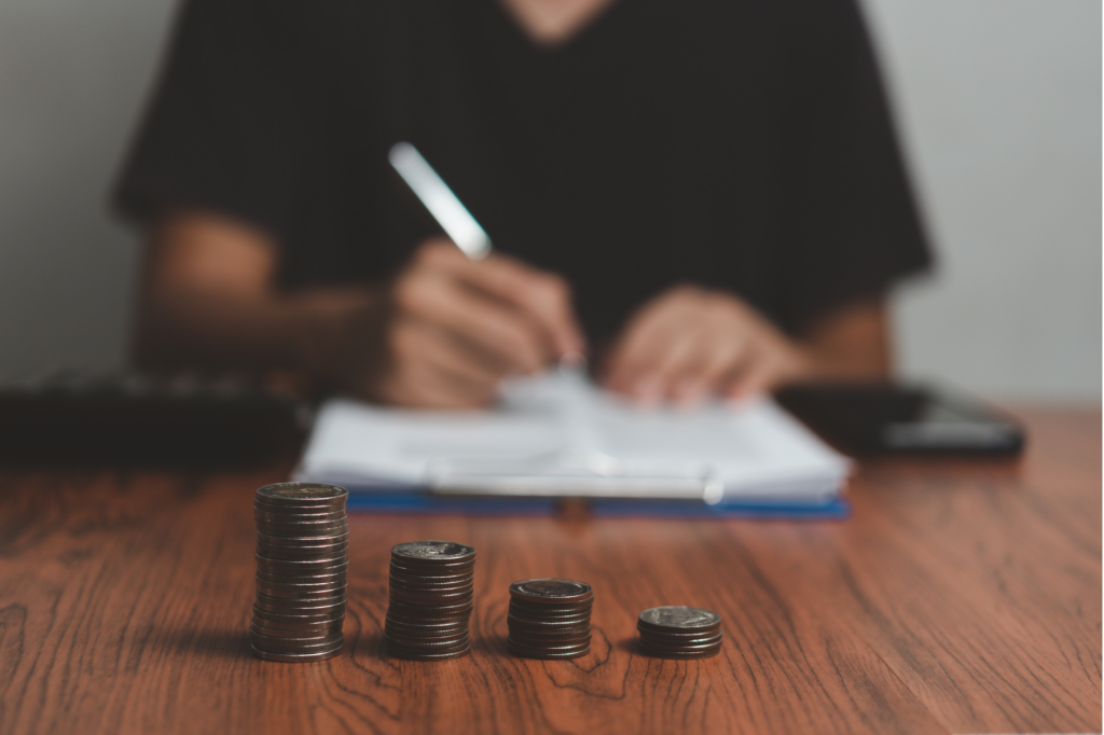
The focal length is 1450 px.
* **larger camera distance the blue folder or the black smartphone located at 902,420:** the black smartphone
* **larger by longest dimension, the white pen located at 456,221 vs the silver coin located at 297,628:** the white pen
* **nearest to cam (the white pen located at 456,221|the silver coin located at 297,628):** the silver coin
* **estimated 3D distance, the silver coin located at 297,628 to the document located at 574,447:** 0.180 m
